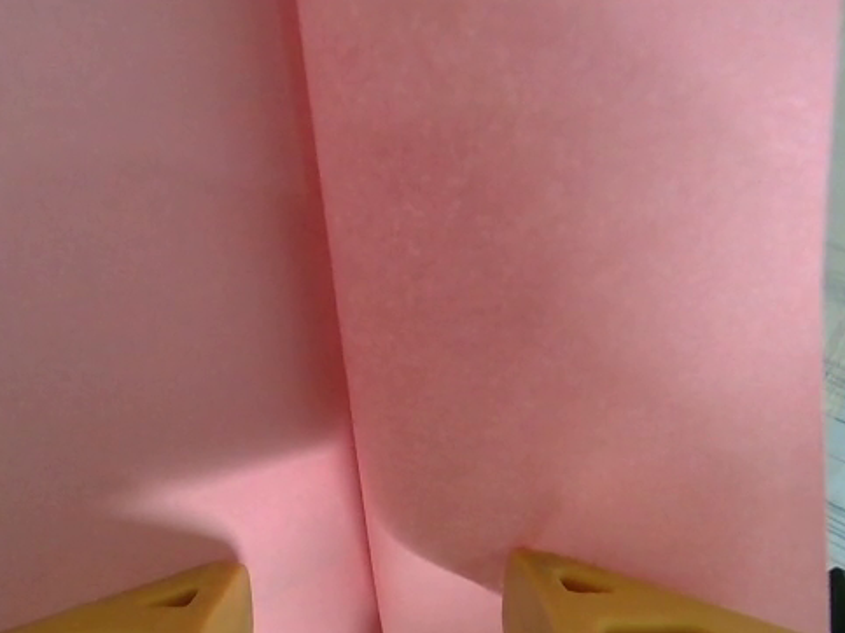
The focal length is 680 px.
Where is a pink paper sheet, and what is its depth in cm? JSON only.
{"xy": [571, 112], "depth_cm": 7.1}
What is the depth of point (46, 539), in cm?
7.0
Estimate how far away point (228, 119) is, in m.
0.07
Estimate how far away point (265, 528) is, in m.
0.09
